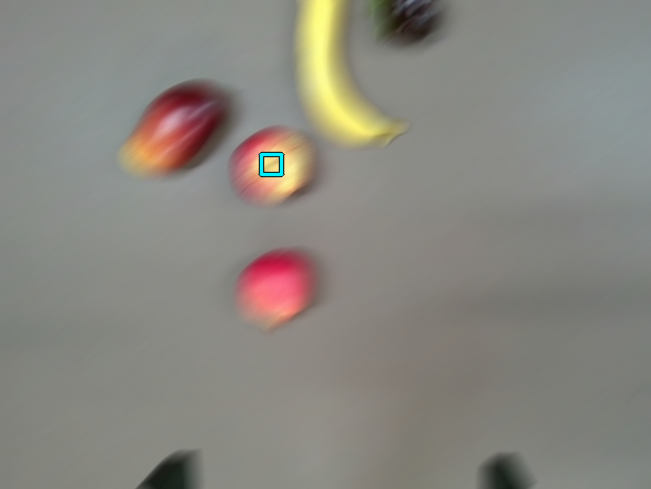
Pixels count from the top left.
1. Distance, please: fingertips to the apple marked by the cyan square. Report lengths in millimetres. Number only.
422
